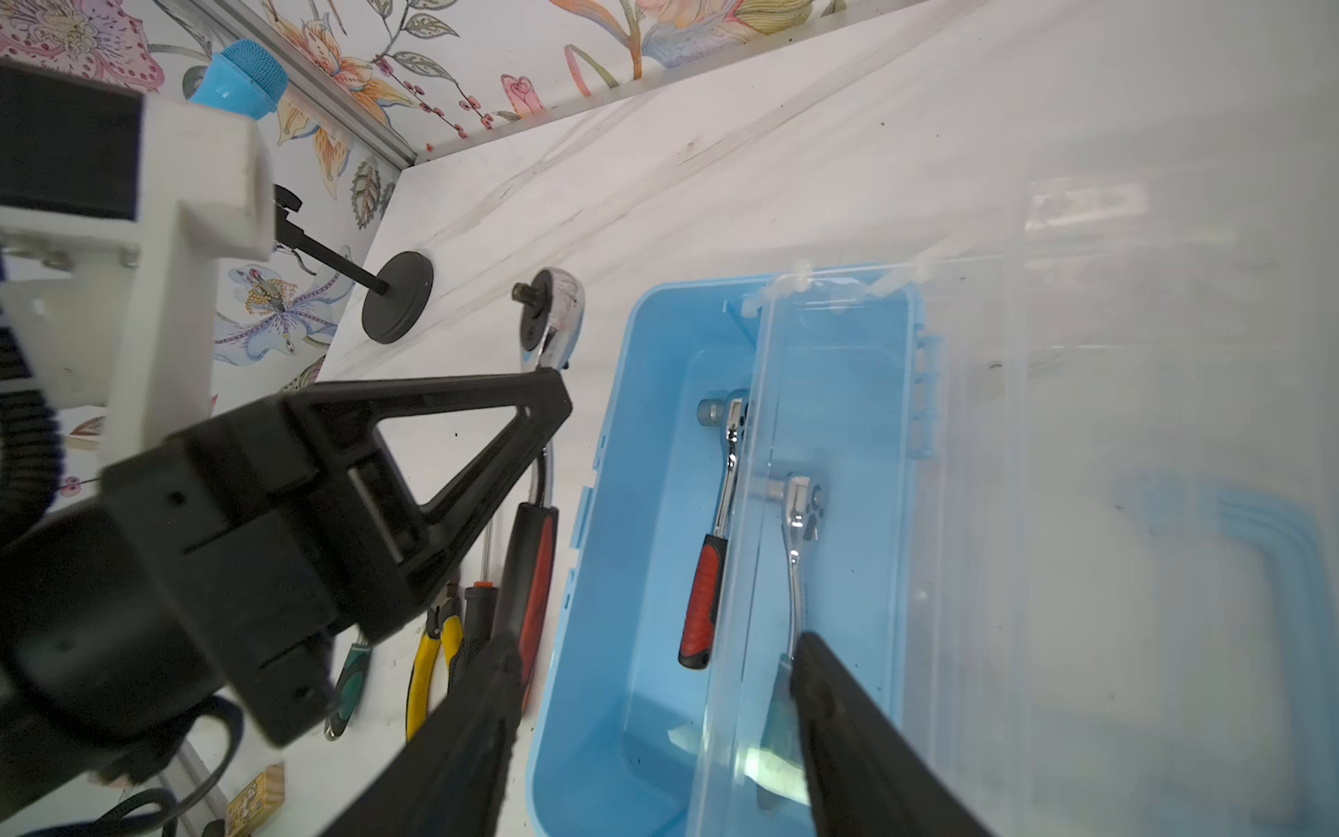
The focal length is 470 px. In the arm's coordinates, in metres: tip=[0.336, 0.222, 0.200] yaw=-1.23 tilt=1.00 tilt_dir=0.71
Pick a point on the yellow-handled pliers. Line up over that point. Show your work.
Yellow-handled pliers: at (443, 632)
Spot straight below the gripper: (824, 639)
Offset right in the image ≈ -0.274 m
Offset up in the image ≈ 0.005 m
Image right, in the arm's axes = (cos(yaw), sin(yaw)) = (cos(-1.23), sin(-1.23)) = (0.334, -0.942)
Image up, in the arm's axes = (-sin(yaw), cos(yaw)) = (0.942, 0.334)
Move = offset right · image right + offset up · image up = -0.274 · (0.334, -0.942) + 0.005 · (0.942, 0.334) = (-0.087, 0.260) m
Target = tip + move = (0.336, 0.222) + (-0.087, 0.260) = (0.249, 0.482) m
Length of the move = √((-0.087)² + 0.260²) = 0.274 m
Already lined up (within 0.02 m)? 0.274 ≥ 0.02, so no
